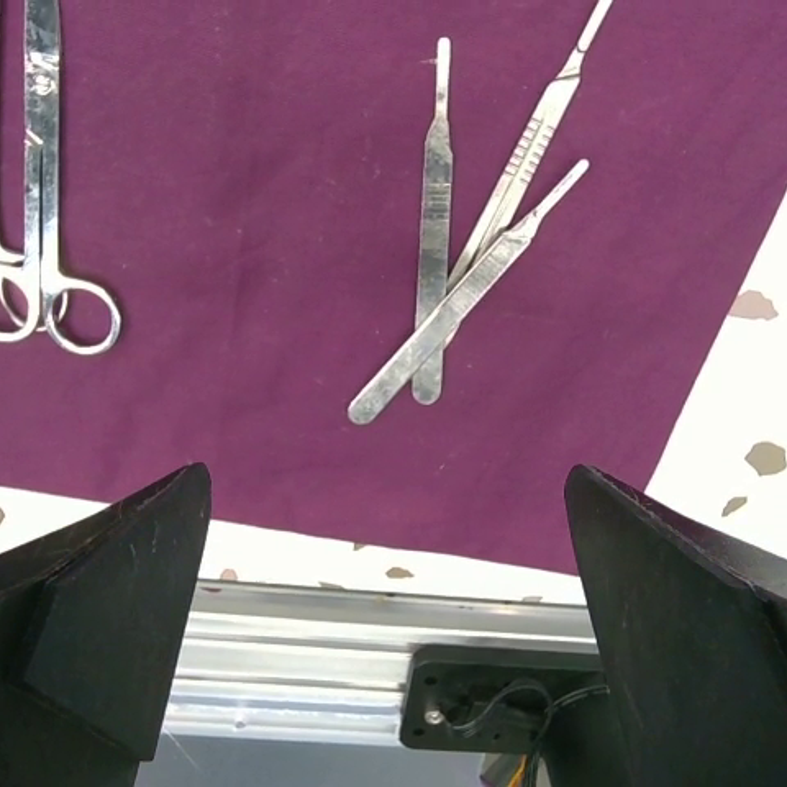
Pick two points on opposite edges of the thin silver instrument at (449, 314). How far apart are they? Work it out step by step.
True span ≈ 12.5 cm
Edges: (353, 422), (587, 160)
Apparent span = sqrt((587 - 353)^2 + (422 - 160)^2) = 351 px
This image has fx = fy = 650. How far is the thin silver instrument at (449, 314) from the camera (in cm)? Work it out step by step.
Depth = focal length * true span / apparent span = 650 * 12.5 / 351 = 23.1 cm
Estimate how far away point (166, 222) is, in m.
0.21
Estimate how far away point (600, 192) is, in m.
0.22
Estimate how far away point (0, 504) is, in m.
0.27
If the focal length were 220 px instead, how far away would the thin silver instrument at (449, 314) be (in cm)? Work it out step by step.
Depth = focal length * true span / apparent span = 220 * 12.5 / 351 = 7.8 cm
